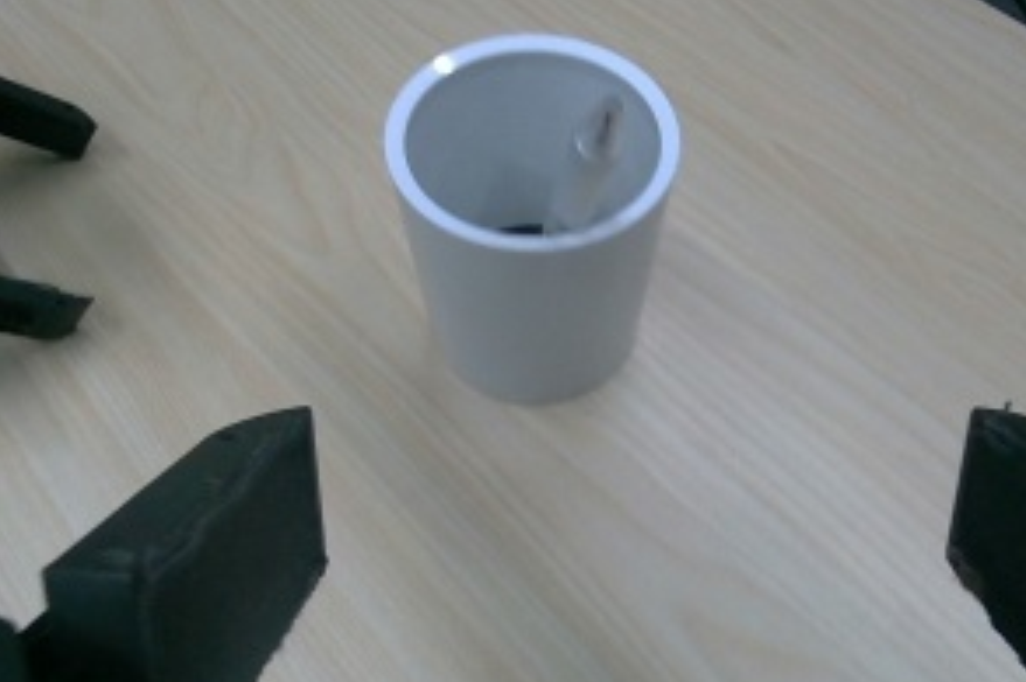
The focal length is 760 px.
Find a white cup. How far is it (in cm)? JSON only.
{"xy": [530, 295], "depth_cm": 22.2}
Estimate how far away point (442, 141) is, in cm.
25.0
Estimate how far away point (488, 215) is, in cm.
30.0
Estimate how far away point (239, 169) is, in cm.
33.3
